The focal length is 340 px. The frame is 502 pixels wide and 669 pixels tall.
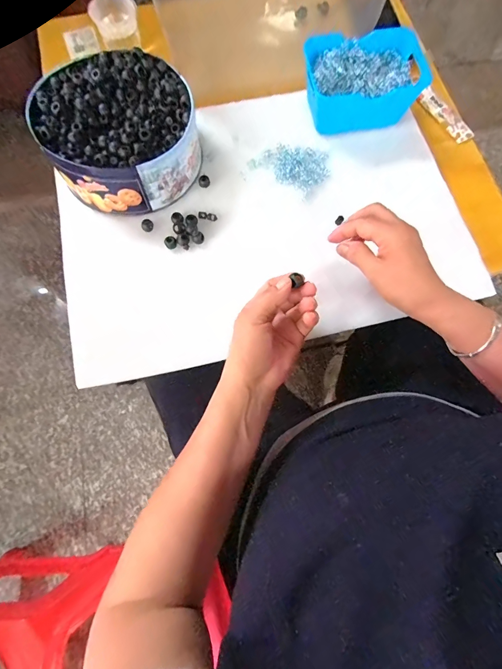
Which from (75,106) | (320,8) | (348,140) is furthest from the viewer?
(320,8)

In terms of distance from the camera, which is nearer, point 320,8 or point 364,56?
point 364,56

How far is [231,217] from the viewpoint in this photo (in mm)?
456

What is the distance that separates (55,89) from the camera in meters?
0.434

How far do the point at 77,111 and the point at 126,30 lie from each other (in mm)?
205

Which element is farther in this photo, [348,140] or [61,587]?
[61,587]

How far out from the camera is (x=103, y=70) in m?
0.444

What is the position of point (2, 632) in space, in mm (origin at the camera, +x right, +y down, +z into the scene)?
(-385, 463, 513)

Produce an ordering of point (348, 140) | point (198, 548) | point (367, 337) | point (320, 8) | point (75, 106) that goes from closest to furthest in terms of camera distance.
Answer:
1. point (198, 548)
2. point (75, 106)
3. point (348, 140)
4. point (320, 8)
5. point (367, 337)

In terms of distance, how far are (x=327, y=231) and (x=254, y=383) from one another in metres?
0.246

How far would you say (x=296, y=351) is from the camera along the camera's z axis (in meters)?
0.353

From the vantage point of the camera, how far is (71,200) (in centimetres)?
46.2

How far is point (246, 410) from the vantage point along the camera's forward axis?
31.9 cm

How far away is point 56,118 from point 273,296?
352 millimetres

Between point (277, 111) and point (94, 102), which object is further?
point (277, 111)

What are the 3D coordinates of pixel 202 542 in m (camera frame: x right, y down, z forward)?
(-0.042, 0.179, 0.282)

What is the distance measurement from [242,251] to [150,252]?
0.384 ft

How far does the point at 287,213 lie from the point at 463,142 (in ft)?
0.941

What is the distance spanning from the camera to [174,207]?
453mm

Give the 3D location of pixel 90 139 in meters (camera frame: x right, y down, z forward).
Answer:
(-0.193, -0.235, 0.424)

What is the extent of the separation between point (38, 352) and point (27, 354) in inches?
1.24

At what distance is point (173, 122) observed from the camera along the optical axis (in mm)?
434

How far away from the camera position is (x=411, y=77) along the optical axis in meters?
0.469
